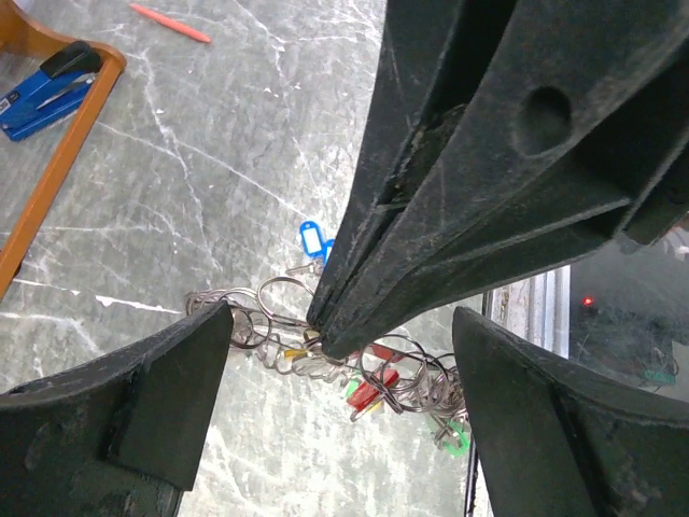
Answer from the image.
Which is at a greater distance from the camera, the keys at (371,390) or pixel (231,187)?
Pixel (231,187)

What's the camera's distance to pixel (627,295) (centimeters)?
49.4 cm

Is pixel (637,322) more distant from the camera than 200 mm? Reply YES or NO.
YES

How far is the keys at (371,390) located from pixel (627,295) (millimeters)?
324 mm

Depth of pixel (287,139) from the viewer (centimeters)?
55.3 cm

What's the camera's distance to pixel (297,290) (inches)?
18.9 in

